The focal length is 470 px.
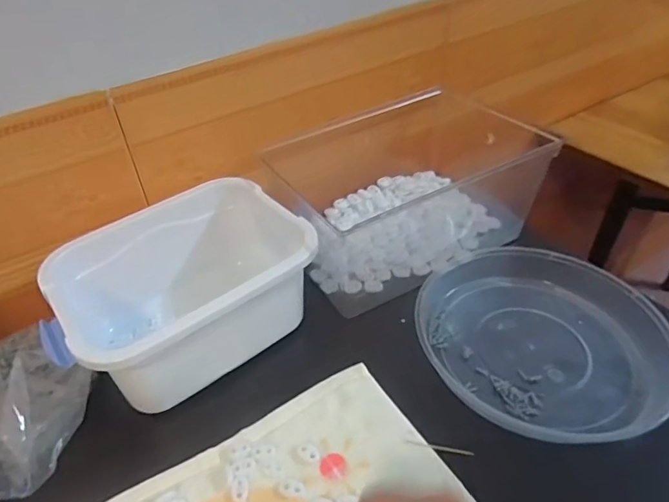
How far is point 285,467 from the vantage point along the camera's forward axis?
0.416m

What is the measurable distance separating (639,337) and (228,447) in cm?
42.2

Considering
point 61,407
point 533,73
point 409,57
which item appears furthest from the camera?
point 533,73

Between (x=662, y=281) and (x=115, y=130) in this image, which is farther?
(x=662, y=281)

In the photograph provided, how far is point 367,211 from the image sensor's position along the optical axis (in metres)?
0.663

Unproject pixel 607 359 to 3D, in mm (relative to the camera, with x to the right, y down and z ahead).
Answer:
(277, 111, 514)

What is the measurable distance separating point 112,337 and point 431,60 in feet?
1.855

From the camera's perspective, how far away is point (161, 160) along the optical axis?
1.774ft

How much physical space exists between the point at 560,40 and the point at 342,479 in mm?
921

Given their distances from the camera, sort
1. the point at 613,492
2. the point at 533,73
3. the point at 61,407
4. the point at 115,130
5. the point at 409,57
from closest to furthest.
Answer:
the point at 61,407
the point at 115,130
the point at 409,57
the point at 613,492
the point at 533,73

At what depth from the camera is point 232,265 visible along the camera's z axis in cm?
60.5

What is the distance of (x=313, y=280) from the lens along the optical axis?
59.6cm

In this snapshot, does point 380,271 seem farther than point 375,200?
No

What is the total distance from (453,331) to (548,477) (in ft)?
1.422

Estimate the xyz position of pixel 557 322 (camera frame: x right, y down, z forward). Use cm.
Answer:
(24.3, 7.9, 54.6)

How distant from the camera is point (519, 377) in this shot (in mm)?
488

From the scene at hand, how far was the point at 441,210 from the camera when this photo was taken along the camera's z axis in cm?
66.2

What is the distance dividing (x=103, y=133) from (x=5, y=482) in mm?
335

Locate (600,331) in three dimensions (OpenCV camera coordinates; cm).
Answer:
(28.4, 8.6, 53.9)

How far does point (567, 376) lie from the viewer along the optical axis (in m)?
0.494

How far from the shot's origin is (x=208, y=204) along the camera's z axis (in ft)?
1.855

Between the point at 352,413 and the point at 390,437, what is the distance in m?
0.040

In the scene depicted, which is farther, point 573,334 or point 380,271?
point 380,271
